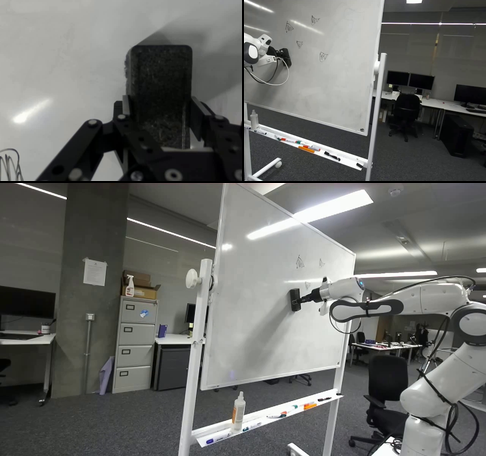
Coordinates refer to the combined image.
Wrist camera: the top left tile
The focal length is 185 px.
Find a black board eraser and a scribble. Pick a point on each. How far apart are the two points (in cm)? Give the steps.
Black board eraser: at (160, 73), depth: about 14.5 cm
Scribble: at (7, 165), depth: about 17.9 cm
Gap in the image plane: about 16.7 cm
Depth gap = 17.9 - 14.5 = 3.4 cm
Distance = sqrt(gap in the image plane^2 + depth gap^2) = sqrt(16.7^2 + 3.4^2) = 17.0 cm
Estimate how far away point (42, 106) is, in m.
0.174
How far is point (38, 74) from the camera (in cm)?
16.9
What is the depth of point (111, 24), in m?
0.171
